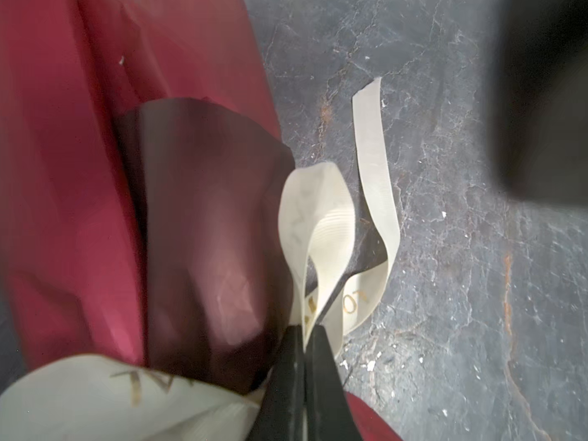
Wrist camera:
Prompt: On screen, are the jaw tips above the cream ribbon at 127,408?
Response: yes

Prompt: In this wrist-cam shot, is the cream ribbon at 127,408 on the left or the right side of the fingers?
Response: left

